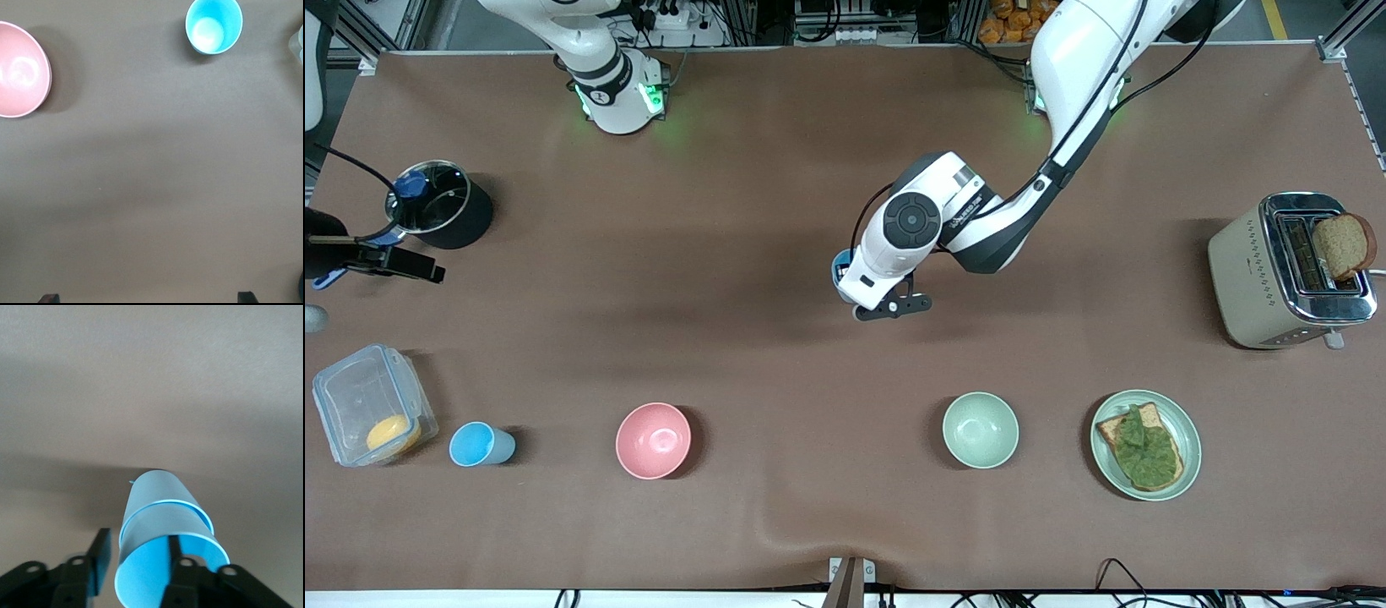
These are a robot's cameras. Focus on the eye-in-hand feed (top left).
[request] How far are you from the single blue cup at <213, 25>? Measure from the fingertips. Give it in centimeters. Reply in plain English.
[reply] Distance from the fingertips to the single blue cup at <213, 25>: 44.2 centimeters.
